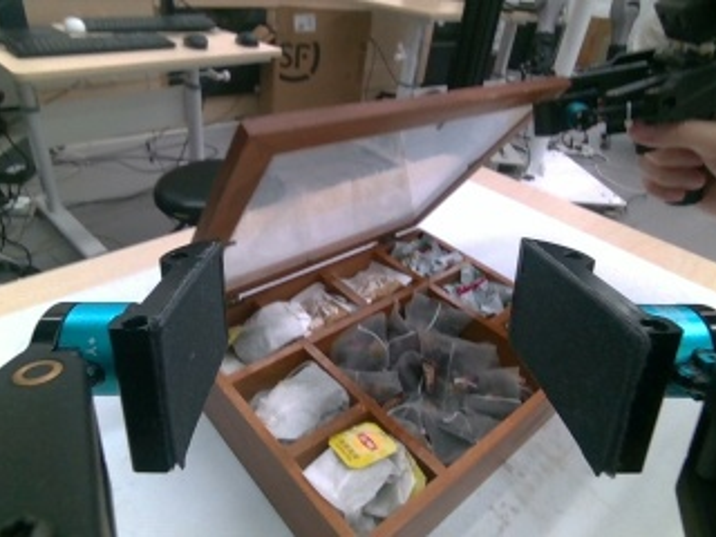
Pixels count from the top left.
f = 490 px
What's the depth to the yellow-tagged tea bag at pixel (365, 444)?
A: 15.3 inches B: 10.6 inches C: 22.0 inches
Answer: B
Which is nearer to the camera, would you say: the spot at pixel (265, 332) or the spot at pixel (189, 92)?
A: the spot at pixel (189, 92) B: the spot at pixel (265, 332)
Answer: B
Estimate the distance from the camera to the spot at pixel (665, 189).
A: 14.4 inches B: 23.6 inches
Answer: A
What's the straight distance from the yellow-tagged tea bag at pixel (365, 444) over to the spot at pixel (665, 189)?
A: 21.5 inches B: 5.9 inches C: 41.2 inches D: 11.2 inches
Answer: D
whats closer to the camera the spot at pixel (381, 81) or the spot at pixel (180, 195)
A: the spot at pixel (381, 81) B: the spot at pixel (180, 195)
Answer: B
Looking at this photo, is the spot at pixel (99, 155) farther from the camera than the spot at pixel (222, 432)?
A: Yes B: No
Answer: A
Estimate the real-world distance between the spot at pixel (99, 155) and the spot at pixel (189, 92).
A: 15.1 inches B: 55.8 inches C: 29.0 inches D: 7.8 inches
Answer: C
